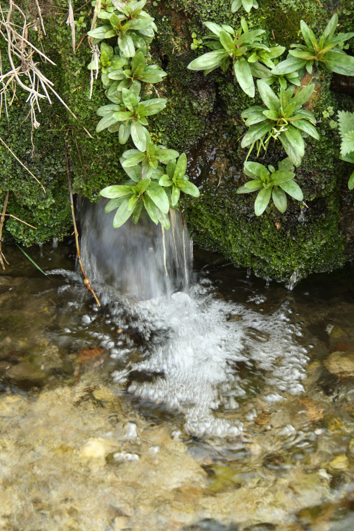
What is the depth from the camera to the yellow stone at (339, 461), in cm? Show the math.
Opposite edges: (329, 463), (349, 463)
Actual size across the view ≈ 10.4 cm
Size in pixels = 349 − 329 = 20 px
Focal length ≈ 370 px
Depth = focal length × actual size / size in pixels = 370 × 10.4 / 20 = 192.4 cm
